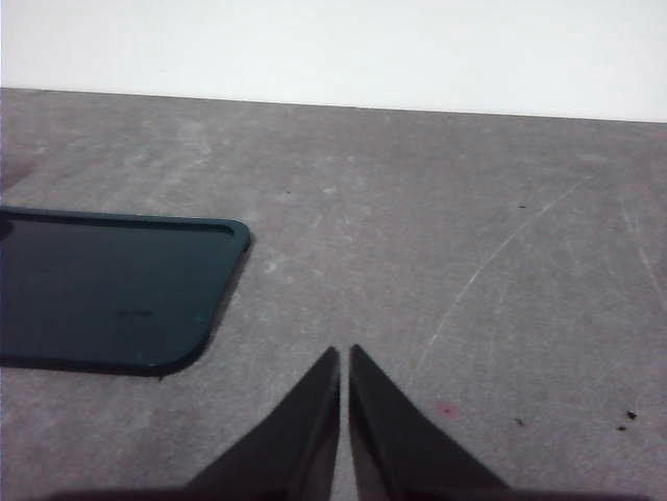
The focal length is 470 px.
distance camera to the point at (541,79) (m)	0.642
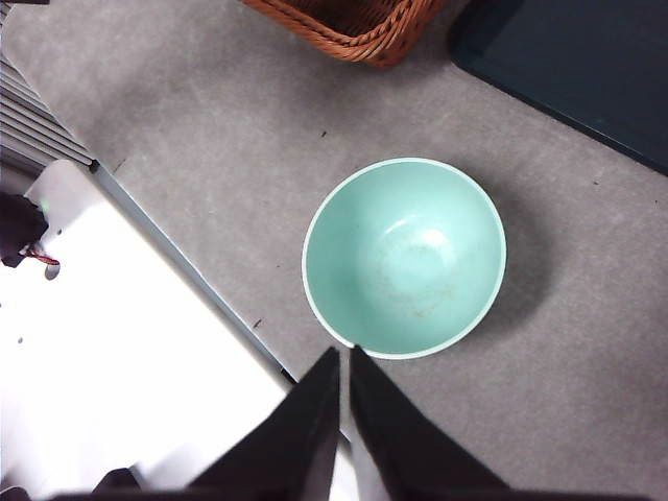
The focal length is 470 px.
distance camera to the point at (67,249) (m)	0.441
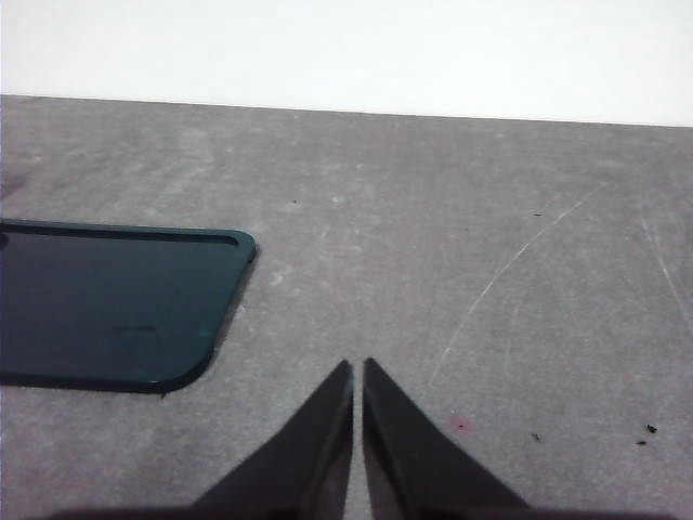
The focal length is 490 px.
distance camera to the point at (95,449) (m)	0.233
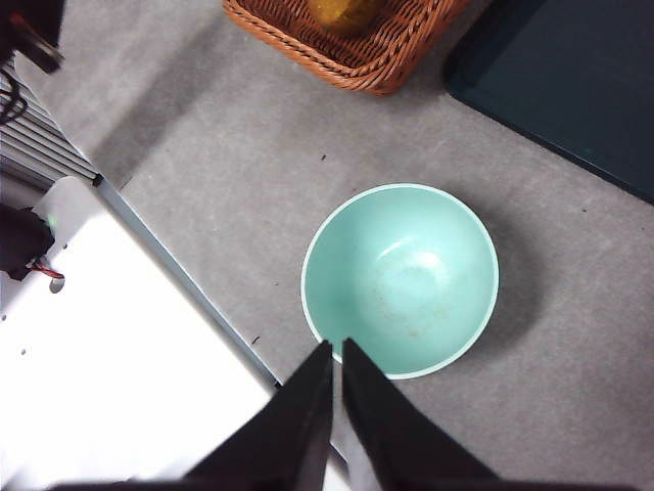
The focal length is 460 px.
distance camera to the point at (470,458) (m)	0.070
